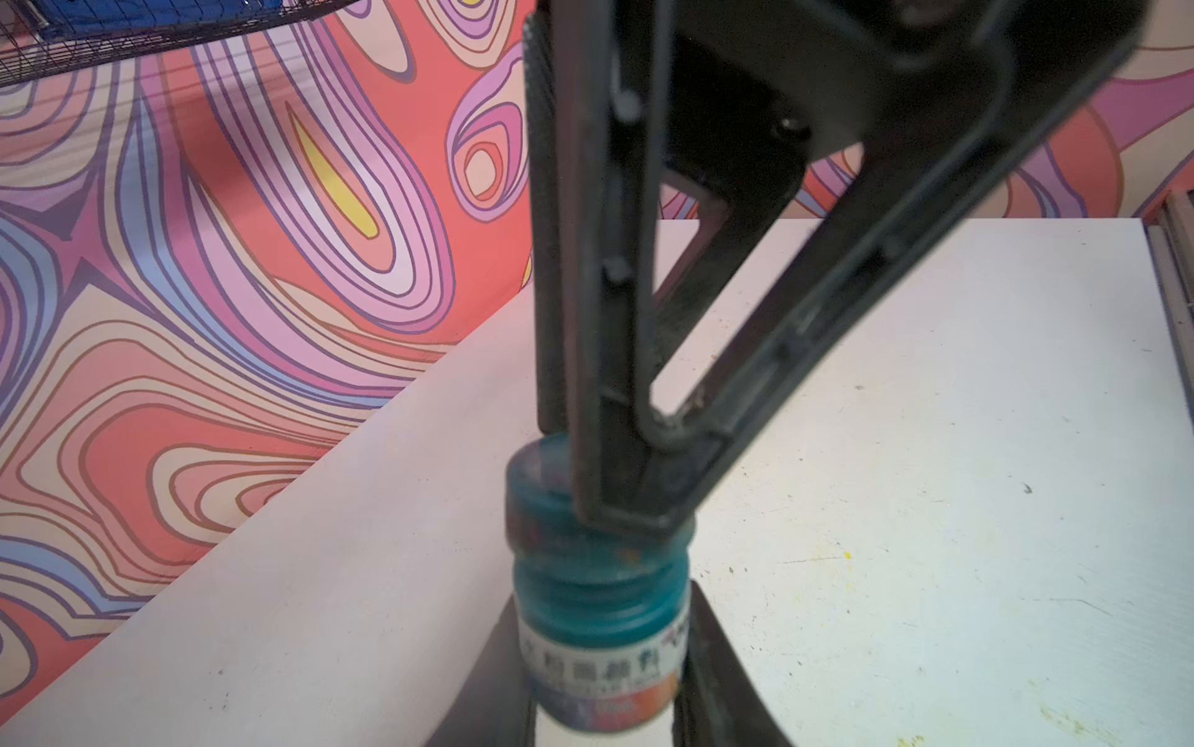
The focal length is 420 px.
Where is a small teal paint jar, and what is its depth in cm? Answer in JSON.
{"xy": [591, 652], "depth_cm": 6.5}
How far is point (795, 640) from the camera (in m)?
0.246
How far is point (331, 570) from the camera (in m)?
0.379
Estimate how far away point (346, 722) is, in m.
0.281
